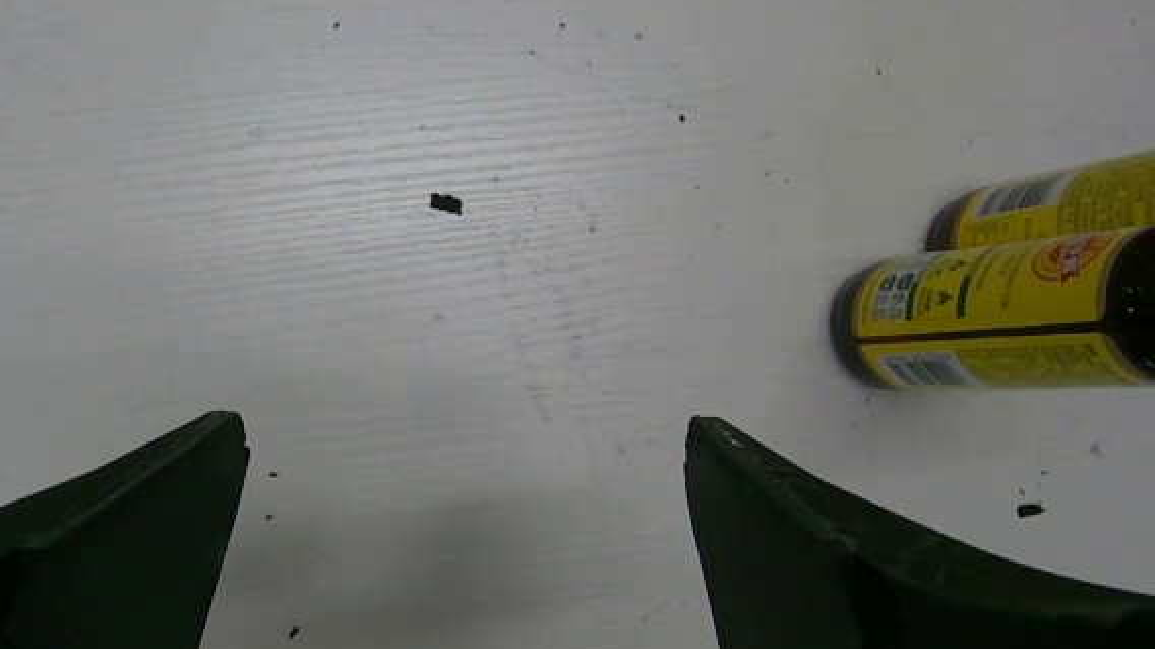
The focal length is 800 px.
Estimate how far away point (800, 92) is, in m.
0.274
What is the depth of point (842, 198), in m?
0.276
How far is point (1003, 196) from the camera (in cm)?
25.3
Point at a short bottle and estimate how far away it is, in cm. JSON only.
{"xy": [1058, 310], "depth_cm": 18.7}
